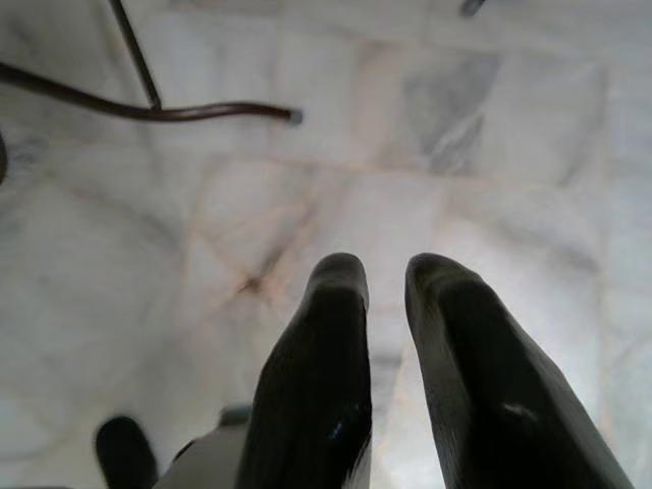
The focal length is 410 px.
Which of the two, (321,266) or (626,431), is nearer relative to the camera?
(321,266)

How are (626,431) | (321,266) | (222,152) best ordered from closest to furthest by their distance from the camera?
(321,266) → (626,431) → (222,152)

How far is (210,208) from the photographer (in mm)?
733

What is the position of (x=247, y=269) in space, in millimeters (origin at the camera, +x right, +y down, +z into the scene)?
(-135, 50, 685)

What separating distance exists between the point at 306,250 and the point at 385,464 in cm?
34.6

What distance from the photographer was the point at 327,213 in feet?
2.303

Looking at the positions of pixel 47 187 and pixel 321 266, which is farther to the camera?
pixel 47 187

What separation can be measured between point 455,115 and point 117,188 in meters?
0.659

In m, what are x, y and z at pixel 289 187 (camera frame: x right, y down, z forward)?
(-0.067, -0.091, 0.726)

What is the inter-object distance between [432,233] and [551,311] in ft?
0.712

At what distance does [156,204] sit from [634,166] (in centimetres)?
87.5

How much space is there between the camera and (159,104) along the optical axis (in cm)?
66.1

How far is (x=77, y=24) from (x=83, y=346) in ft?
2.180

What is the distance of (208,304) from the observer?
67.7 centimetres

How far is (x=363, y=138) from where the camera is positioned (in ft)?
2.475

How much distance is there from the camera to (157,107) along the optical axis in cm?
65.6

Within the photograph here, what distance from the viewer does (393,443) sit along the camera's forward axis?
605 mm

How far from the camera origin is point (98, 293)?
2.427 ft

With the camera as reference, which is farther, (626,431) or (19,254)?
(19,254)

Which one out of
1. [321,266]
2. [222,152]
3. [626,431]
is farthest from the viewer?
[222,152]

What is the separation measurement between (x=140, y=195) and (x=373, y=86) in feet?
1.616

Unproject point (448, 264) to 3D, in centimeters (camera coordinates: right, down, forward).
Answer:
(2.5, 0.5, 8.4)

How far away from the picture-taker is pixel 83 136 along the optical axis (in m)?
0.817
